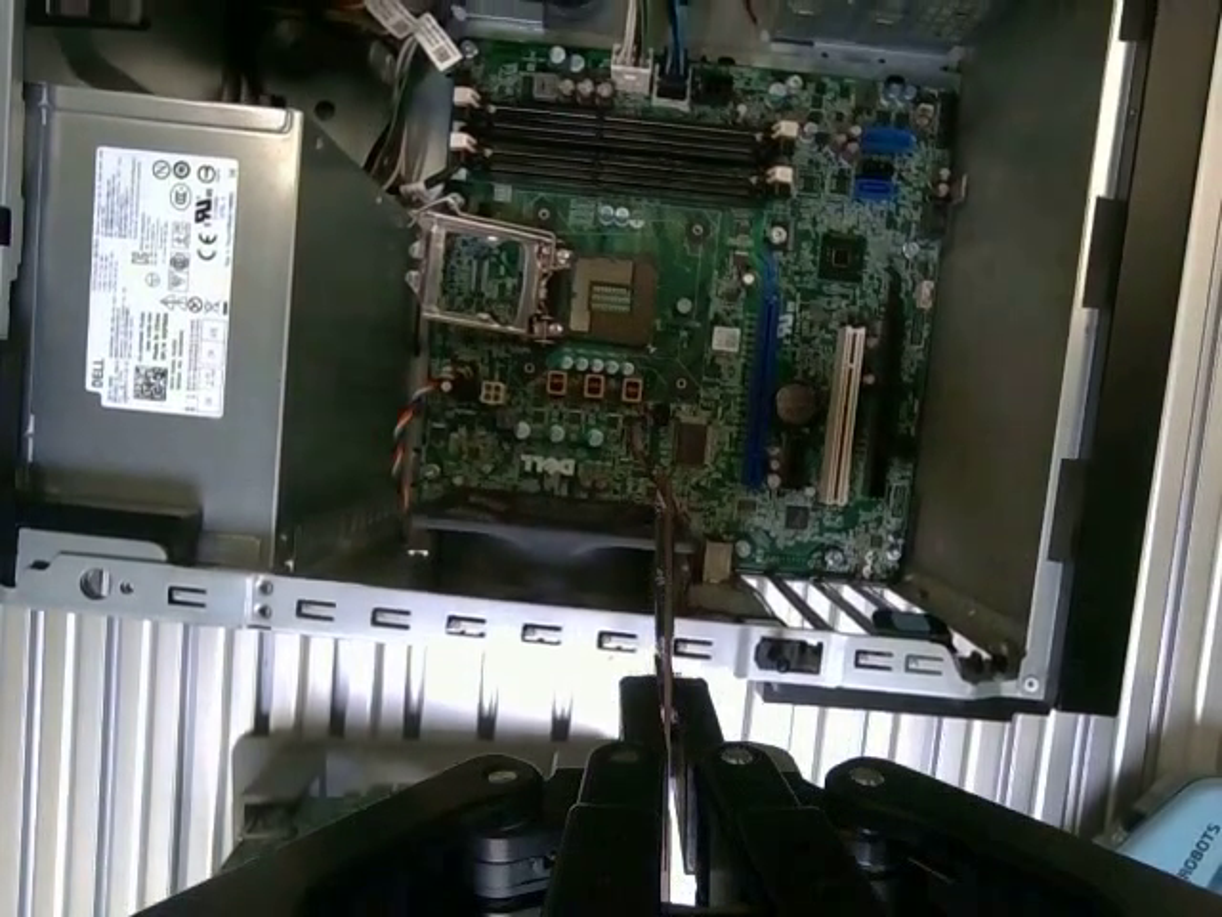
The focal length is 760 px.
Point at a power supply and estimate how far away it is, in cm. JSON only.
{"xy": [163, 277], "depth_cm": 22.7}
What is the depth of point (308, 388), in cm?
24.7
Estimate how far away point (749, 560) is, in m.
0.381
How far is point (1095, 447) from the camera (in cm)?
22.0
